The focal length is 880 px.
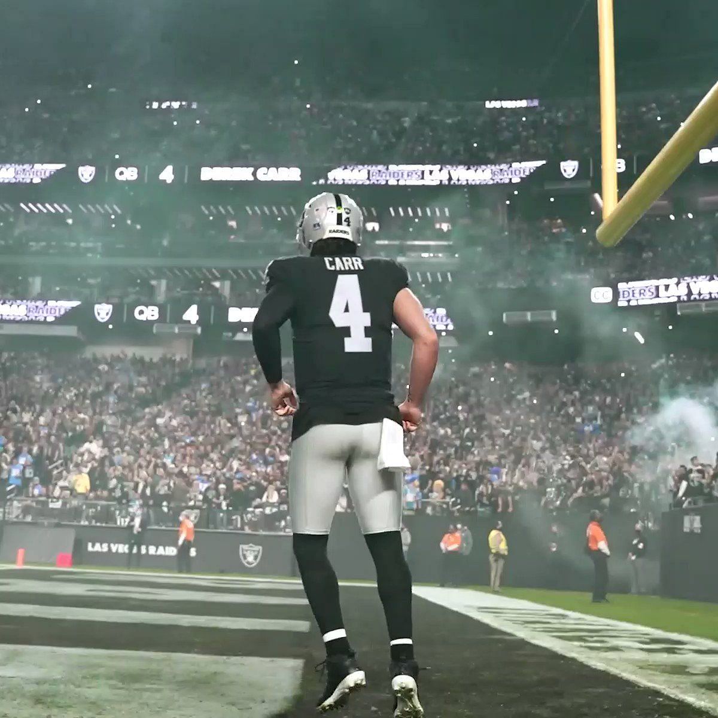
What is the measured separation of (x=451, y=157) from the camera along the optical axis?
112 feet

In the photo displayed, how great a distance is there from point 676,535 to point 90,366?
21106 millimetres

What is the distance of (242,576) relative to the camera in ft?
62.2

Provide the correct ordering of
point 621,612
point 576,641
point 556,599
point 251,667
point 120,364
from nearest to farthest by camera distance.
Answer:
point 251,667
point 576,641
point 621,612
point 556,599
point 120,364

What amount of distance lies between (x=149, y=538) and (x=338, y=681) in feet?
59.9

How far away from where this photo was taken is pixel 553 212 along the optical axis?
3434 cm

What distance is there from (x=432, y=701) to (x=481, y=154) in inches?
1273

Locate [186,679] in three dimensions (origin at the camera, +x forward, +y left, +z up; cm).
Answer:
(377, 74, -137)

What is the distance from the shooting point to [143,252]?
33812 millimetres

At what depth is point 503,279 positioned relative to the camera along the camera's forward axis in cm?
3186

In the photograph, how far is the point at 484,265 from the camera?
1289 inches

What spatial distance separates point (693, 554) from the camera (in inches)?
621

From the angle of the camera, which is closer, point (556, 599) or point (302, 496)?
point (302, 496)

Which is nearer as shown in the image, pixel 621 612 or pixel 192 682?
pixel 192 682

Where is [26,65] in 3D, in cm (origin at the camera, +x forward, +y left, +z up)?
(3844, 1458, 1285)

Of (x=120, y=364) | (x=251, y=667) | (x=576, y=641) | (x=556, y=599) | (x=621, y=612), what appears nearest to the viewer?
(x=251, y=667)

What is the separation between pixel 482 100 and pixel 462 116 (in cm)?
218

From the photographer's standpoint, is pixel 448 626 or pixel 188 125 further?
pixel 188 125

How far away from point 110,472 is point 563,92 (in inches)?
1147

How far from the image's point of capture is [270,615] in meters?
8.04

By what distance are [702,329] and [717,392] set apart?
4.18m

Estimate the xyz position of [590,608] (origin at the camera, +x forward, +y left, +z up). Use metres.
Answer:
(13.35, -3.52, -3.79)

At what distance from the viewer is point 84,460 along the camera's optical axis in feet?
77.2
